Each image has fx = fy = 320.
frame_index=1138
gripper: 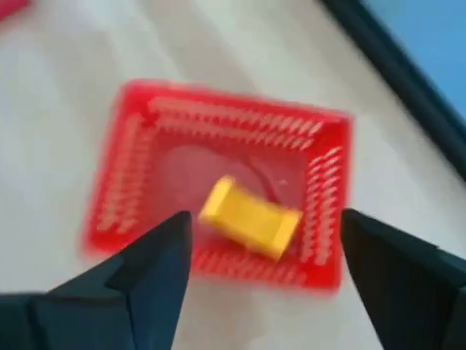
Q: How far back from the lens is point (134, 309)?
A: ~61 millimetres
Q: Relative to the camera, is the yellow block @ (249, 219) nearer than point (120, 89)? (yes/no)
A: yes
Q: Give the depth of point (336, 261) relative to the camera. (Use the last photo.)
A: ~186 millimetres
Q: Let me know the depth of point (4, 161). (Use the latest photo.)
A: ~244 millimetres
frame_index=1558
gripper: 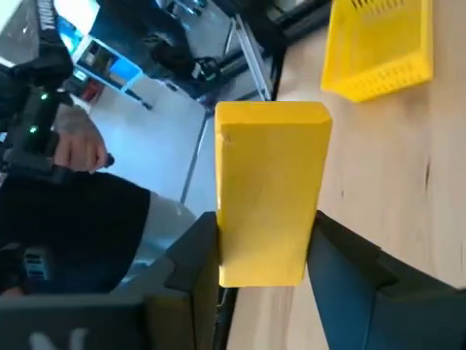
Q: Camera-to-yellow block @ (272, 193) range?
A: ~89 millimetres
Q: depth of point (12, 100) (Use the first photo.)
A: ~257 millimetres
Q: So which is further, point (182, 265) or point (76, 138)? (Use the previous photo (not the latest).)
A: point (76, 138)
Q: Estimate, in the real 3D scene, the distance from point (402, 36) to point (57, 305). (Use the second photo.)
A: ~430 millimetres
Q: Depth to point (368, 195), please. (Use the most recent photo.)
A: ~322 millimetres
